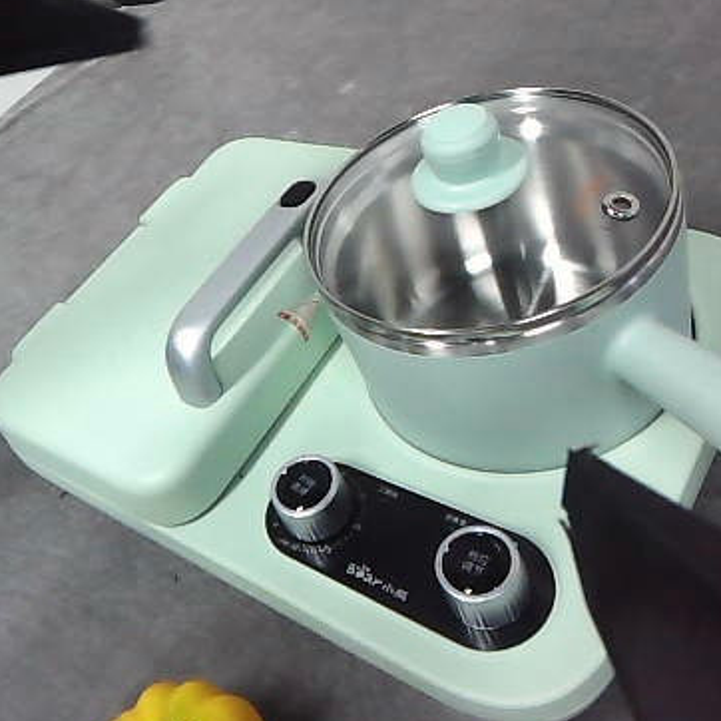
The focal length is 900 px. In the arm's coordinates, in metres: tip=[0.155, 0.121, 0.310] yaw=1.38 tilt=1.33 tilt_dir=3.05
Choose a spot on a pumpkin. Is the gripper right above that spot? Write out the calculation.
Pumpkin: at (194, 714)
Going straight down, the gripper lands: below the image
Error right in the image: about -0.129 m
Error up in the image: about 0.107 m
Image right, in the arm's axes = (cos(yaw), sin(yaw)) = (cos(1.38), sin(1.38)) = (0.190, 0.982)
Image up, in the arm's axes = (-sin(yaw), cos(yaw)) = (-0.982, 0.190)
Move = error right * image right + error up * image up = -0.129 * (0.190, 0.982) + 0.107 * (-0.982, 0.190) = (-0.130, -0.106) m
Target = tip + move = (0.155, 0.121) + (-0.130, -0.106) = (0.025, 0.015) m
Length of the move = sqrt((-0.130)^2 + (-0.106)^2) = 0.168 m
Lined up (within 0.02 m)? 0.168 >= 0.02, so no
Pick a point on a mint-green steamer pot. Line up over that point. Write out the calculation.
Mint-green steamer pot: at (538, 202)
Going straight down, the gripper lands: below the image
Error right in the image: about 0.066 m
Error up in the image: about 0.239 m
Image right, in the arm's axes = (cos(yaw), sin(yaw)) = (cos(1.38), sin(1.38)) = (0.190, 0.982)
Image up, in the arm's axes = (-sin(yaw), cos(yaw)) = (-0.982, 0.190)
Move = error right * image right + error up * image up = 0.066 * (0.190, 0.982) + 0.239 * (-0.982, 0.190) = (-0.222, 0.110) m
Target = tip + move = (0.155, 0.121) + (-0.222, 0.110) = (-0.067, 0.231) m
Length of the move = sqrt((-0.222)^2 + 0.110^2) = 0.248 m
Already lined up (within 0.02 m)? 0.248 >= 0.02, so no
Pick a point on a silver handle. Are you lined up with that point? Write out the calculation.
Silver handle: at (190, 351)
Going straight down, the gripper lands: below the image
Error right in the image: about -0.105 m
Error up in the image: about 0.237 m
Image right, in the arm's axes = (cos(yaw), sin(yaw)) = (cos(1.38), sin(1.38)) = (0.190, 0.982)
Image up, in the arm's axes = (-sin(yaw), cos(yaw)) = (-0.982, 0.190)
Move = error right * image right + error up * image up = -0.105 * (0.190, 0.982) + 0.237 * (-0.982, 0.190) = (-0.253, -0.058) m
Target = tip + move = (0.155, 0.121) + (-0.253, -0.058) = (-0.098, 0.063) m
Length of the move = sqrt((-0.253)^2 + (-0.058)^2) = 0.260 m
Lined up (within 0.02 m)? 0.260 >= 0.02, so no
